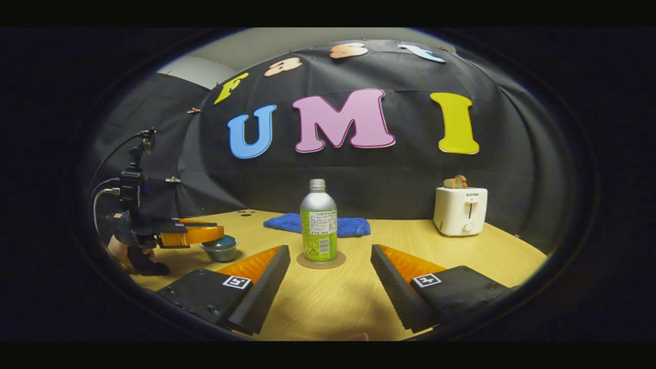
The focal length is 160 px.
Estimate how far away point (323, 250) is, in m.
0.25
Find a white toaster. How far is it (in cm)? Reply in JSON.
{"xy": [458, 199], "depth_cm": 27.7}
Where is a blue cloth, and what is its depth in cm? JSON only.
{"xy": [351, 226], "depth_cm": 42.8}
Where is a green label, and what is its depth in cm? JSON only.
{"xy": [318, 221], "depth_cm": 24.3}
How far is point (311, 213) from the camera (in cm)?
24.4
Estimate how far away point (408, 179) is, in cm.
47.1
